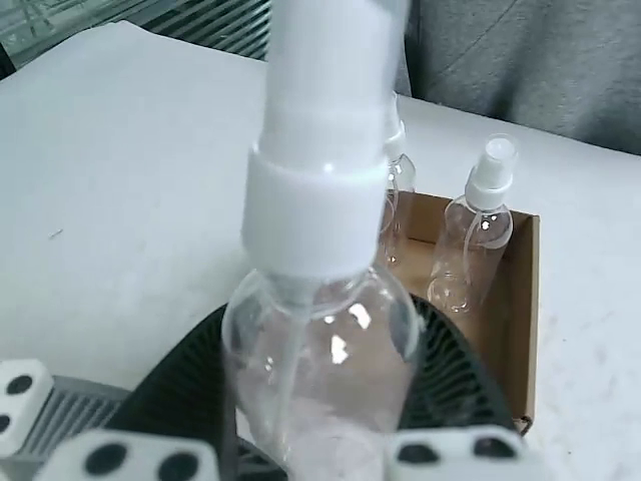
what depth is the spot at pixel (323, 196) at
A. 1.6in B. 3.0in
-> B
I want to know how far the spot at pixel (152, 280) is from the spot at pixel (247, 119).
A. 9.7in B. 13.9in
-> A
Which lies at a shorter distance from the camera: the spot at pixel (454, 363) or the spot at pixel (247, 119)?
A. the spot at pixel (454, 363) B. the spot at pixel (247, 119)
-> A
Which sits in front relative to the camera, the spot at pixel (329, 205) or the spot at pixel (152, 280)?
A. the spot at pixel (152, 280) B. the spot at pixel (329, 205)
-> B
Find the distance between the spot at pixel (446, 51) and the camera.
A. 5.1in B. 9.7in C. 18.4in
-> C
What's the depth to the spot at pixel (170, 56)?
A. 36.9in B. 26.1in
-> B
